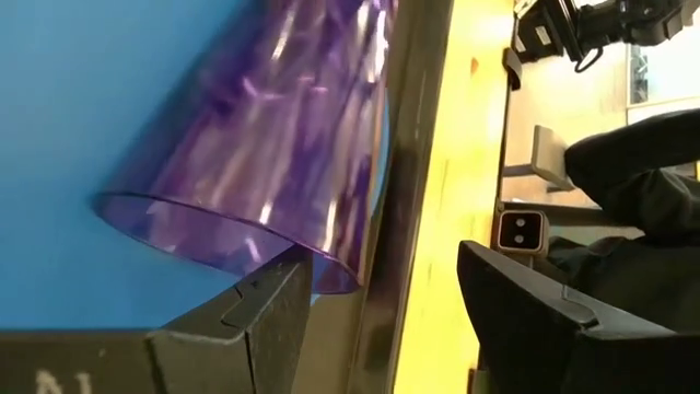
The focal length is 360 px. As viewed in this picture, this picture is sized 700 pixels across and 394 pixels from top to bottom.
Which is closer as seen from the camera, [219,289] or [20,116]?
[20,116]

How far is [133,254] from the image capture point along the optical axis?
14.0 centimetres

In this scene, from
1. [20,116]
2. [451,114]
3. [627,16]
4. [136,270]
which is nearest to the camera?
[20,116]

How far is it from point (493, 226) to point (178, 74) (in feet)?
1.127

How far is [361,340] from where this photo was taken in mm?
235

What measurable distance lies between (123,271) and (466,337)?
308 mm

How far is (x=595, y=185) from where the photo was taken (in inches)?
27.51

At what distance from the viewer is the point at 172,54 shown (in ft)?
0.498

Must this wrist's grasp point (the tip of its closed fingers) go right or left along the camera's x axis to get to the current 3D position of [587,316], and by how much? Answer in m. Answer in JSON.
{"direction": "right", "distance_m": 0.031}

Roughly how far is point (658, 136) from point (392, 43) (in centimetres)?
58.9

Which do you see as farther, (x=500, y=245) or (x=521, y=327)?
(x=500, y=245)

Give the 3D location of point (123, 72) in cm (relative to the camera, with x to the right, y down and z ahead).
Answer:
(-9.1, -5.1, 13.9)

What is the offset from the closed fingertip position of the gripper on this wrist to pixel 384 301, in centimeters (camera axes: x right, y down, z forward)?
(1.1, 4.9, 12.9)

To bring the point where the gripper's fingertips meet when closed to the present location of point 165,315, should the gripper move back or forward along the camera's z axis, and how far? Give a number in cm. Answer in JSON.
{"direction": "forward", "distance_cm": 3.6}

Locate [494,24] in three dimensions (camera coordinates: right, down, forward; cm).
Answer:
(17.3, -21.4, 42.8)

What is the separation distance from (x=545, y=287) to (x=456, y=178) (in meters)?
0.278

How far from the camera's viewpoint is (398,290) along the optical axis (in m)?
0.239

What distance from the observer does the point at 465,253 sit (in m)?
0.100

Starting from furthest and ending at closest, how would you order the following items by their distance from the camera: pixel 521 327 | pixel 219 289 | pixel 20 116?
pixel 219 289 > pixel 20 116 > pixel 521 327

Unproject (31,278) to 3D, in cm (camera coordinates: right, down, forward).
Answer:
(-10.9, 2.6, 11.8)

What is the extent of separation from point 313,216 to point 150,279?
8.4cm

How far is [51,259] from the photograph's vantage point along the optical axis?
122 millimetres

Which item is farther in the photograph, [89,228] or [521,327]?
[89,228]

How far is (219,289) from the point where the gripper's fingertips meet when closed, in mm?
93

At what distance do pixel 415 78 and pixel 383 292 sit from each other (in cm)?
17.2

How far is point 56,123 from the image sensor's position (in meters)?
0.124

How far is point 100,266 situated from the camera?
13.2 cm
